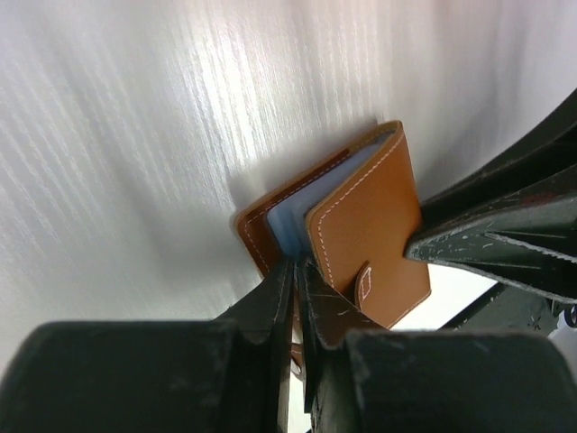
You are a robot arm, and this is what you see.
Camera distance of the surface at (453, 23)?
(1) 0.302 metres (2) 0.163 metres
(2) 0.163 metres
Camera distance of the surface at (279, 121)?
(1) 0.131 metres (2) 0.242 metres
(1) 0.131 metres
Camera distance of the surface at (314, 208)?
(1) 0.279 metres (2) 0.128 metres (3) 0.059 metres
(2) 0.128 metres
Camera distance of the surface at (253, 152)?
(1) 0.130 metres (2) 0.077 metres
(1) 0.130 metres
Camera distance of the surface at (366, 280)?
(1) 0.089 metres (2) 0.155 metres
(2) 0.155 metres
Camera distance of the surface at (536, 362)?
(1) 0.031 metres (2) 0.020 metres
(1) 0.031 metres
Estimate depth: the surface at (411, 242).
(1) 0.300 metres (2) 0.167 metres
(2) 0.167 metres
